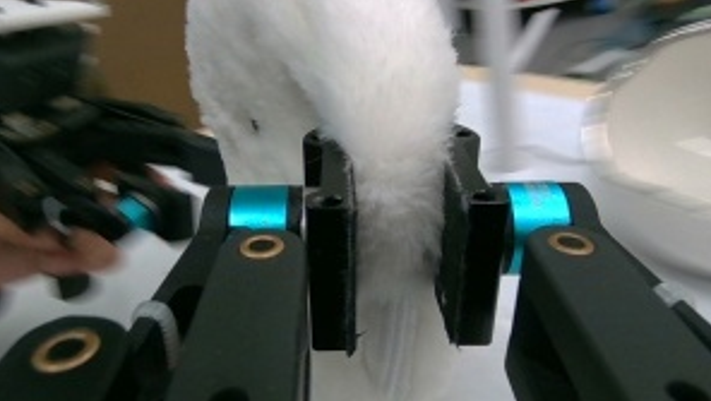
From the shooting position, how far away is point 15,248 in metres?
0.28

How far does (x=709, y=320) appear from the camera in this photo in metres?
0.23

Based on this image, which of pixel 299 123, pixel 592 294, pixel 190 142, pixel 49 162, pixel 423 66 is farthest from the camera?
pixel 190 142

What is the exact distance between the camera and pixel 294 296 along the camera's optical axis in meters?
0.07

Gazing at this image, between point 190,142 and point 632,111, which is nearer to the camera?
point 190,142

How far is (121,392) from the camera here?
56mm

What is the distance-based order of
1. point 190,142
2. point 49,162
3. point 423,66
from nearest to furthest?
point 423,66
point 49,162
point 190,142

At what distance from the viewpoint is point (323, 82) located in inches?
4.39

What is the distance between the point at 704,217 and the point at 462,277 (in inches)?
6.35

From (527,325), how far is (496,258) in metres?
0.01

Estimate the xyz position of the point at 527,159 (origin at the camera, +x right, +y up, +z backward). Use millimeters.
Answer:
(124, 30, -381)

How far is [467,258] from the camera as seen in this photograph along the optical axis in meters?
0.09

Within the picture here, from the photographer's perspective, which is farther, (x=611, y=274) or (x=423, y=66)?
(x=423, y=66)

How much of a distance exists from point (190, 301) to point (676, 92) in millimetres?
292

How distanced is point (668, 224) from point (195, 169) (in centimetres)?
21.2

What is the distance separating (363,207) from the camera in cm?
10.4

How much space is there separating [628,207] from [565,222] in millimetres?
162

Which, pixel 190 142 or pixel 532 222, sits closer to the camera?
pixel 532 222

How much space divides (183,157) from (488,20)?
0.20 metres

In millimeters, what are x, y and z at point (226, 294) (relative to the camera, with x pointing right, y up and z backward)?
(-16, -12, -65)

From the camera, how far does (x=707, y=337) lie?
2.65 inches

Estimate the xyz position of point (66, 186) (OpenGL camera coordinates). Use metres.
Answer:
(-0.120, 0.006, -0.213)

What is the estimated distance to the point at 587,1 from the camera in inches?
91.90
